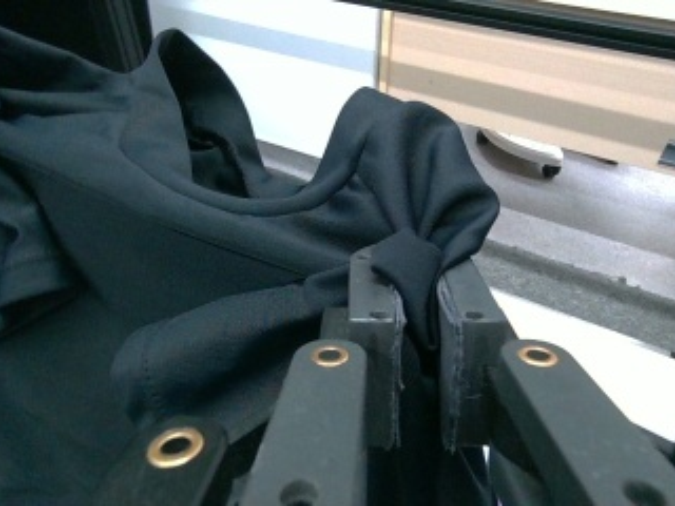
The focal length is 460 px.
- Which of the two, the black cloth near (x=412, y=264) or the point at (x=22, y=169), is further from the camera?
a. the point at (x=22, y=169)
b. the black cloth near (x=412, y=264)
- a.
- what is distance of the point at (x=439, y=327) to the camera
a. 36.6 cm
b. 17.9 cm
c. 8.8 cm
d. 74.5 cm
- c.
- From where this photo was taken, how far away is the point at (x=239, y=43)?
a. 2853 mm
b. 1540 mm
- b.
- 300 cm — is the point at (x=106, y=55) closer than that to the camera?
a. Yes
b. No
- a.
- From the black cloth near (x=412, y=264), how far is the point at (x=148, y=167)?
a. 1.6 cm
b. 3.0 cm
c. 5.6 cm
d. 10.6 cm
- d.
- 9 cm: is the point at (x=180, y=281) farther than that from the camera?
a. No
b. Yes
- b.
